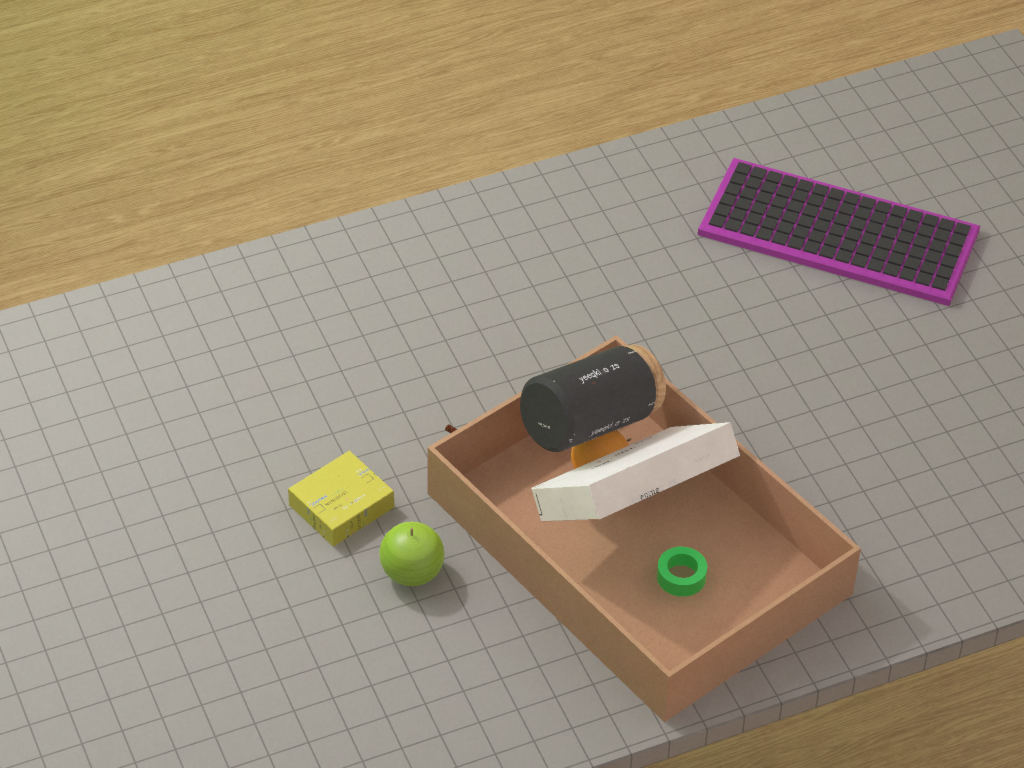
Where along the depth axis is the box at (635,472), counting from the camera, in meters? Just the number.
2.91
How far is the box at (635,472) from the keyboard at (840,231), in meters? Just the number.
0.55
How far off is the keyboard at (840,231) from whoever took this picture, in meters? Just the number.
3.32
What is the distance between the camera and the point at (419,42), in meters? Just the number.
4.56
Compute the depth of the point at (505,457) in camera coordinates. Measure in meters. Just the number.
3.09
